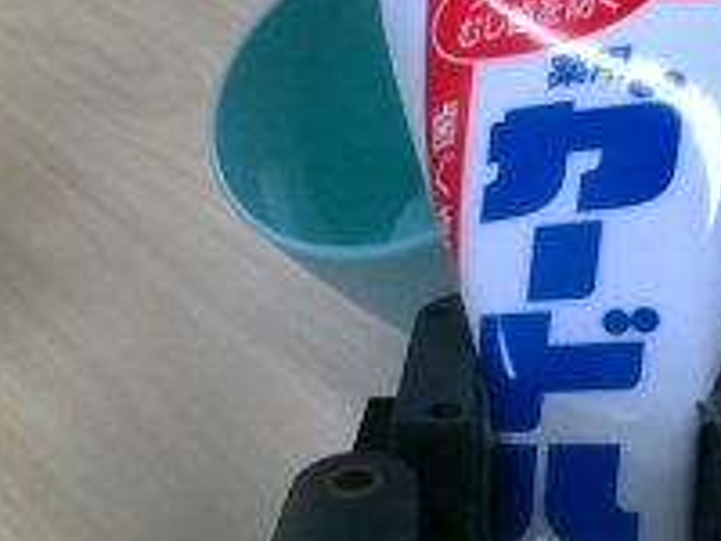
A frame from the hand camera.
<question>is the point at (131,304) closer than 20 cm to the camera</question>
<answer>No</answer>
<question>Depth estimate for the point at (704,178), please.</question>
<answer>Its depth is about 6.8 cm.</answer>
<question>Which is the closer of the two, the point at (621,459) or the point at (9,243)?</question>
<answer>The point at (621,459) is nearer.</answer>
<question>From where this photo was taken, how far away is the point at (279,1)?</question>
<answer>Estimated at 20.6 cm.</answer>
